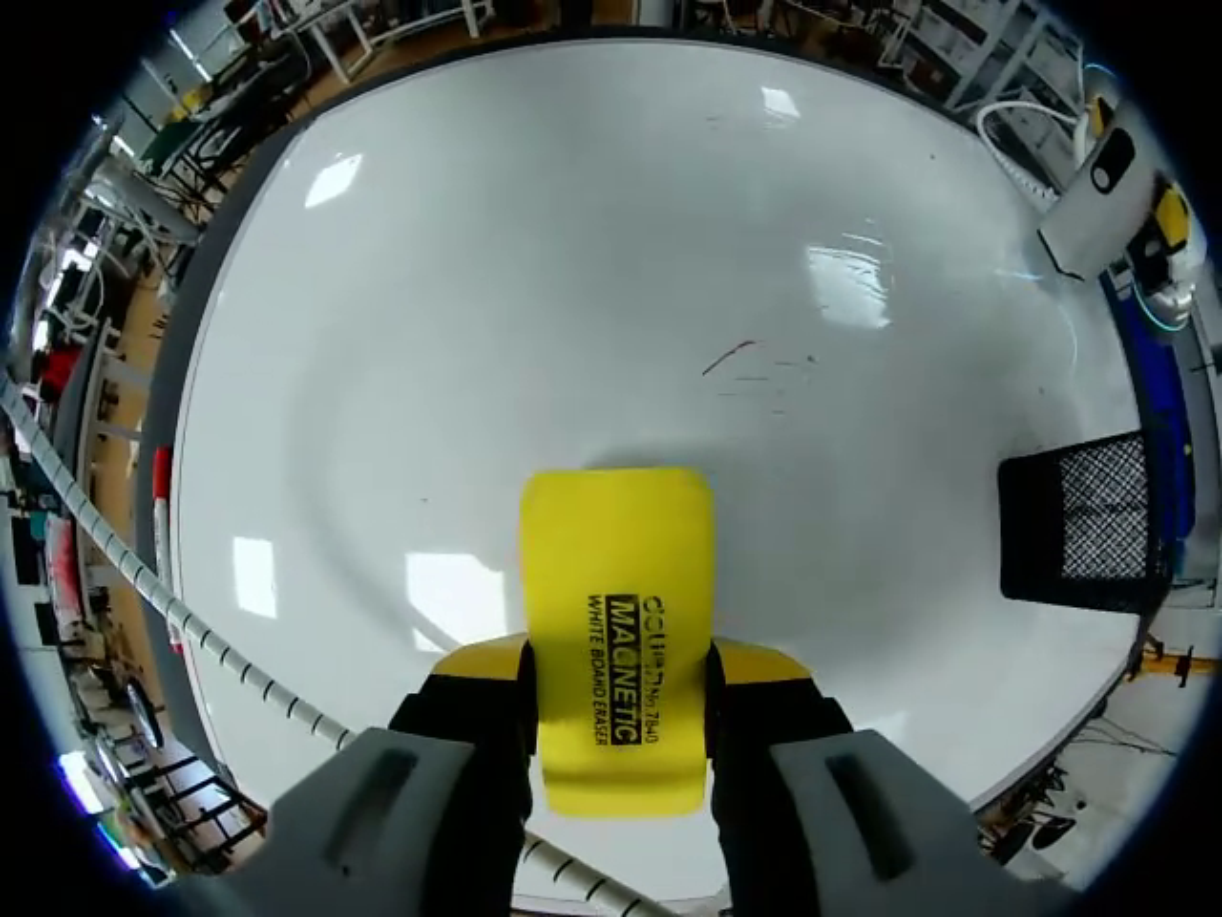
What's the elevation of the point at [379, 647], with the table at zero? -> approximately 0.000 metres
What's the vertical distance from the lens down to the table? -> approximately 0.137 metres
